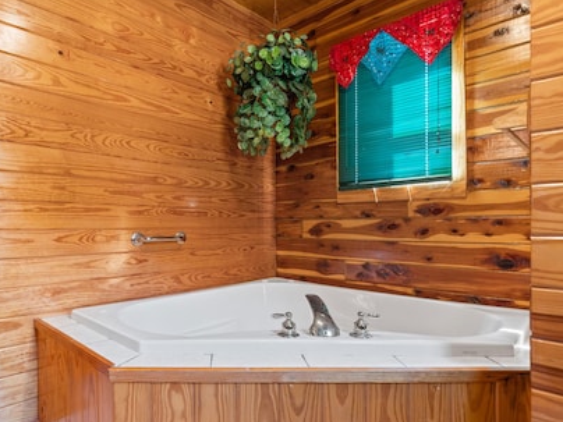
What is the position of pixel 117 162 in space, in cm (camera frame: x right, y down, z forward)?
(-84, -25, 192)

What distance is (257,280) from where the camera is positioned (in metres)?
2.64

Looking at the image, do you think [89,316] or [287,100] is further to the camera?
[287,100]

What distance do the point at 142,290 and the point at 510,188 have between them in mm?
1839

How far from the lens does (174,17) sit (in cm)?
224

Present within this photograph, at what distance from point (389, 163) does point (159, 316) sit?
4.90 ft

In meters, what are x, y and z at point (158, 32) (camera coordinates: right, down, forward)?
(-0.69, -0.98, 2.14)

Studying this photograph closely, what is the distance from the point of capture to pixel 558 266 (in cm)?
86

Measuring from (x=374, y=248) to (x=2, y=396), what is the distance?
1982 mm

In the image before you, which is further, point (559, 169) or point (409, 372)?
point (409, 372)

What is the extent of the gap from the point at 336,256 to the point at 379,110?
88 centimetres

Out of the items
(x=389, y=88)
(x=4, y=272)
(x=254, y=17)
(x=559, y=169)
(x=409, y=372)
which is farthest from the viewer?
(x=254, y=17)

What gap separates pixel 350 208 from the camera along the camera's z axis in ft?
7.98

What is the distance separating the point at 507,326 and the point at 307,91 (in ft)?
5.08

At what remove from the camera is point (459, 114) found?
206cm

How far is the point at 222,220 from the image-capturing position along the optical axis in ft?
8.11

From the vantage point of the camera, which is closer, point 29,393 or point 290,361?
point 290,361

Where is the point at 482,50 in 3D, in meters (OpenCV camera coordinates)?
(0.92, -0.74, 2.03)

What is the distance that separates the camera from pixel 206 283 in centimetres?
235

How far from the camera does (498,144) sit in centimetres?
197

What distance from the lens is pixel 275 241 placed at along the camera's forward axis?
282 cm

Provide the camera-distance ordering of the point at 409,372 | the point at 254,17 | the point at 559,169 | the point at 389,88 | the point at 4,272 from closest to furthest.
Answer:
the point at 559,169
the point at 409,372
the point at 4,272
the point at 389,88
the point at 254,17

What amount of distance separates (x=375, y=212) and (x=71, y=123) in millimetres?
1672
